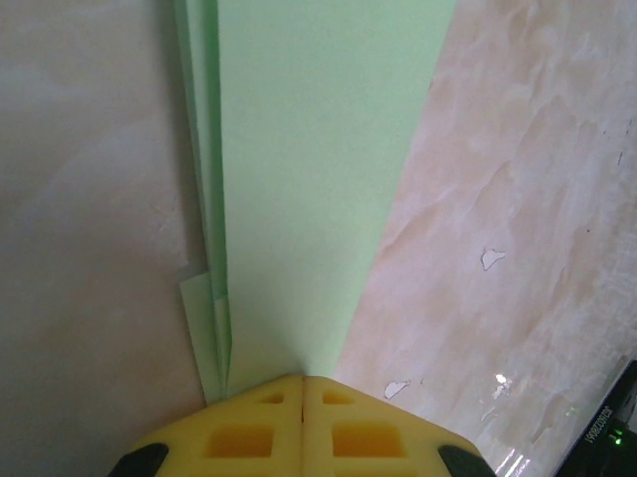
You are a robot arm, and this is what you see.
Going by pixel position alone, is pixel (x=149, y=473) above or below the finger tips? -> below
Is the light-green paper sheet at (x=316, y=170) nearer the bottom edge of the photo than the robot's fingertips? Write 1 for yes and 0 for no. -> 0
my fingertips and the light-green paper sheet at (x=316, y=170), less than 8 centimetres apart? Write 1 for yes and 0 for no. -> 1
